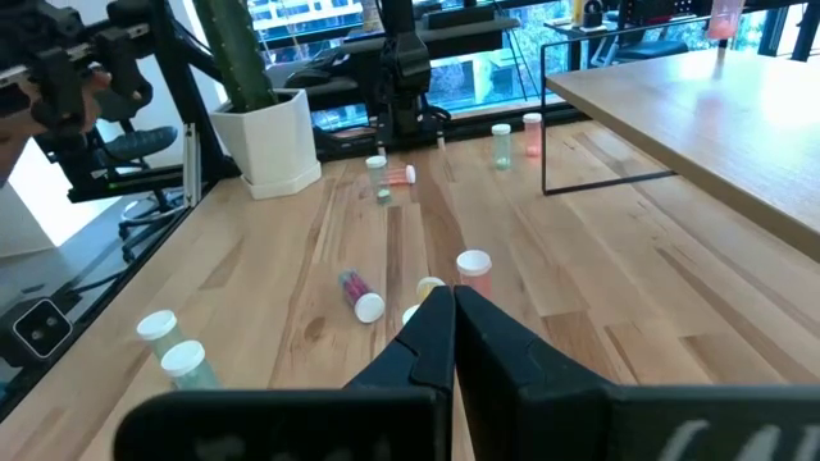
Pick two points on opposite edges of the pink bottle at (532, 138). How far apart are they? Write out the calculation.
Physical size: about 6.6 cm
Edge pixels: (532, 113), (532, 156)
Size in pixels = 156 - 113 = 43 px
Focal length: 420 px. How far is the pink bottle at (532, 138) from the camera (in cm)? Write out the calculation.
Depth = focal length * physical size / size in pixels = 420 * 6.6 / 43 = 64.5 cm
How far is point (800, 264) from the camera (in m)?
0.357
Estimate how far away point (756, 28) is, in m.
3.174
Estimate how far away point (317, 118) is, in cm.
106.0
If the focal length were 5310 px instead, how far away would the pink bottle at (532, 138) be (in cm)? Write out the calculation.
Depth = focal length * physical size / size in pixels = 5310 * 6.6 / 43 = 815.0 cm
